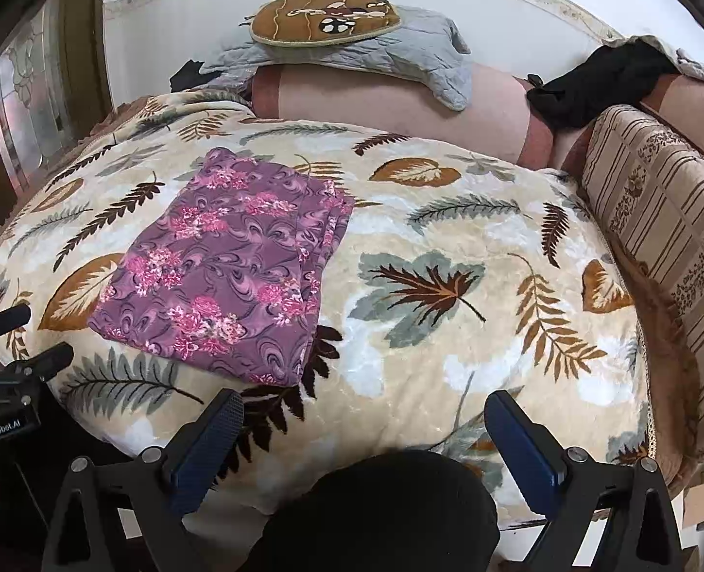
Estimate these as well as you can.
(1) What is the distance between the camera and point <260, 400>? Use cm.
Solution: 21.8 centimeters
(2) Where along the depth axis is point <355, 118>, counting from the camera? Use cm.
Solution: 63.2 centimeters
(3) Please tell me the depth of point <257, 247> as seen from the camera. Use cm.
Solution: 26.9 centimeters
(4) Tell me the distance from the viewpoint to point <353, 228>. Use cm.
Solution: 35.8 centimeters
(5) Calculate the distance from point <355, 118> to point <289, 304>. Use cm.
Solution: 57.5 centimeters
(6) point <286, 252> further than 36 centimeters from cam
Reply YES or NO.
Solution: NO
